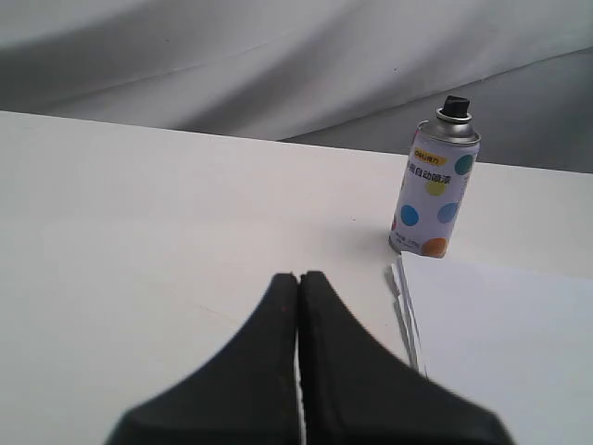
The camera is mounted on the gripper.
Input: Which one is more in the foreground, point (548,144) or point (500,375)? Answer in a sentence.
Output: Of point (500,375) and point (548,144), the one nearer the lens is point (500,375).
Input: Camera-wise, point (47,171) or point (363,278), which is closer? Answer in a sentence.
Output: Between point (47,171) and point (363,278), the one that comes first in depth is point (363,278).
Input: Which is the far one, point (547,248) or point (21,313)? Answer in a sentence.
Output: When point (547,248) and point (21,313) are compared by camera distance, the farther is point (547,248).
